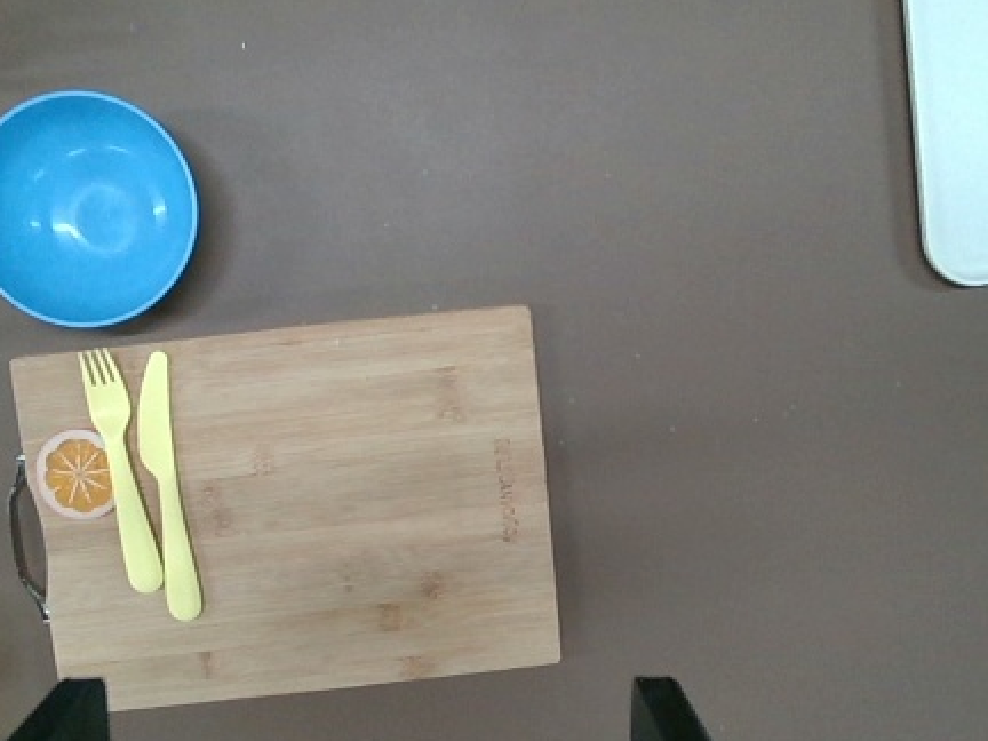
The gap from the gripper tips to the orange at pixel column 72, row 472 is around 44.5cm.
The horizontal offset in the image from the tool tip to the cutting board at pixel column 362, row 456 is 3.2cm left.
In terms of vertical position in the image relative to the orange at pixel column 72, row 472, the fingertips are further down.
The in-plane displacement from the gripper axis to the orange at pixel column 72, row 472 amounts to 21.4cm left and 4.1cm down.
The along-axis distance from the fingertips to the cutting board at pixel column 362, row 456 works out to 39.7cm.
